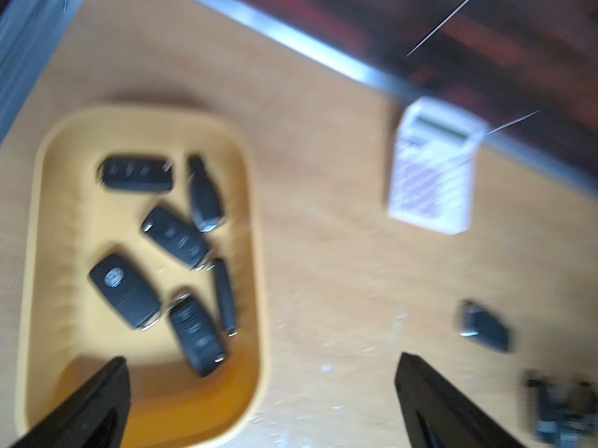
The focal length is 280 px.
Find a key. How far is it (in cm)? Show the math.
Position in the image: (130, 173)
Edges: (135, 191), (137, 157)
Apparent span = √((137 − 135)² + (191 − 157)²) = 34 px
True span ≈ 3.3 cm
Depth = focal length × true span / apparent span = 280 × 3.3 / 34 = 27.2 cm
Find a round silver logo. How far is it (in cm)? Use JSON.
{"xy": [113, 276], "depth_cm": 24.7}
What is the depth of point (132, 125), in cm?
25.3
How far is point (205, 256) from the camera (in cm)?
28.1
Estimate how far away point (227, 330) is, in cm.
25.8
